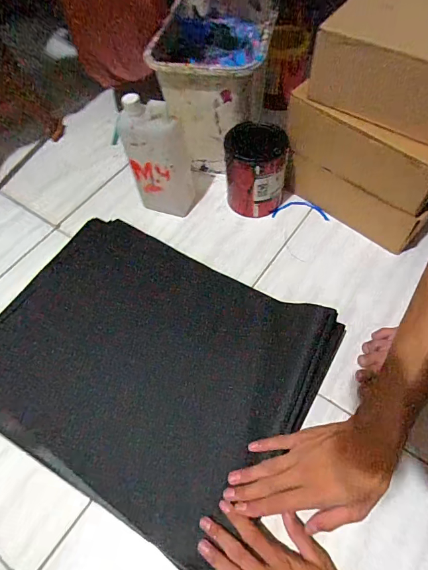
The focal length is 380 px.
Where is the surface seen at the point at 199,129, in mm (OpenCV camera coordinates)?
(-26, -294, 711)

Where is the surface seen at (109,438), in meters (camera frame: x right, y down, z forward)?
(-0.147, 0.216, 0.546)

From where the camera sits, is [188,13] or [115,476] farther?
[188,13]

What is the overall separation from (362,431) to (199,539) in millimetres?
233

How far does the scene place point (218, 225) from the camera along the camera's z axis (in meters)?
0.73

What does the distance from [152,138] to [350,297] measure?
42.0 centimetres

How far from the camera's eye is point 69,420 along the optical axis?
22.20 inches

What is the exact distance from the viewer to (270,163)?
2.103 feet

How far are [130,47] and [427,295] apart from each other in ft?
2.33

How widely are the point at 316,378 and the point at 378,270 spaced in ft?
0.79

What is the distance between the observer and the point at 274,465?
17.70 inches

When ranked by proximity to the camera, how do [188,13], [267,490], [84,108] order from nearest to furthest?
1. [267,490]
2. [188,13]
3. [84,108]

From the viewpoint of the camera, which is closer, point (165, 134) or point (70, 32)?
point (165, 134)

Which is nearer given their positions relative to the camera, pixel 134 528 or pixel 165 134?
pixel 134 528

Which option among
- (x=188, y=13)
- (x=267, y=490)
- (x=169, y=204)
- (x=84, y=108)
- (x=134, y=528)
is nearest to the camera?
(x=267, y=490)

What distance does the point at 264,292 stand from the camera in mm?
642

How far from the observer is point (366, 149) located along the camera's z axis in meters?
0.62

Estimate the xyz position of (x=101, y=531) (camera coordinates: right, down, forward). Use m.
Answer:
(-0.143, 0.314, 0.495)

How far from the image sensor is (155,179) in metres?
0.68

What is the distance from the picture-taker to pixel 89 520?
504mm

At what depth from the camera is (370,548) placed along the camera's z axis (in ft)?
1.53

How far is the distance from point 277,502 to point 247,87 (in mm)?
594

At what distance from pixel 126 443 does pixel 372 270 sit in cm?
48.6
